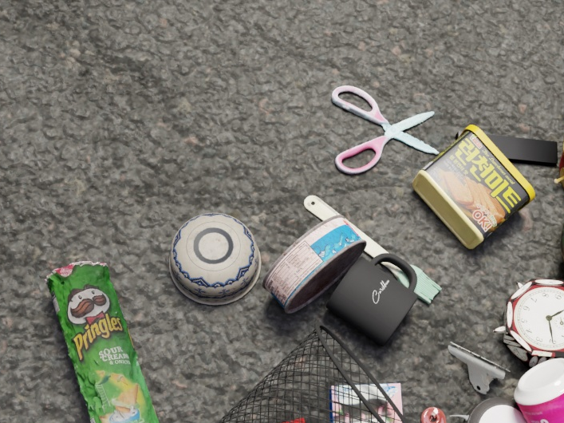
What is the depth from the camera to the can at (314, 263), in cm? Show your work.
Opposite edges: (273, 296), (354, 228)
Actual size across the line of sight ≈ 12.8 cm
Size in the image = √((354 − 273)² + (296 − 228)²) = 106 px
Focal length ≈ 730 px
Depth = focal length × actual size / size in the image = 730 × 12.8 / 106 = 88.2 cm
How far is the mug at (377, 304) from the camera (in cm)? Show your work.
Opposite edges: (401, 258), (354, 327)
Actual size across the line of sight ≈ 10.4 cm
Size in the image = √((401 − 354)² + (327 − 258)²) = 83 px
Depth = focal length × actual size / size in the image = 730 × 10.4 / 83 = 91.5 cm
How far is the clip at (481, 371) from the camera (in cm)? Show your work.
Opposite edges: (447, 347), (505, 376)
Actual size across the line of sight ≈ 8.2 cm
Size in the image = √((505 − 447)² + (376 − 347)²) = 65 px
Depth = focal length × actual size / size in the image = 730 × 8.2 / 65 = 92.1 cm
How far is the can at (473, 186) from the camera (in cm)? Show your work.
Opposite edges: (440, 152), (503, 223)
Actual size across the line of sight ≈ 12.7 cm
Size in the image = √((503 − 440)² + (223 − 152)²) = 95 px
Depth = focal length × actual size / size in the image = 730 × 12.7 / 95 = 97.6 cm
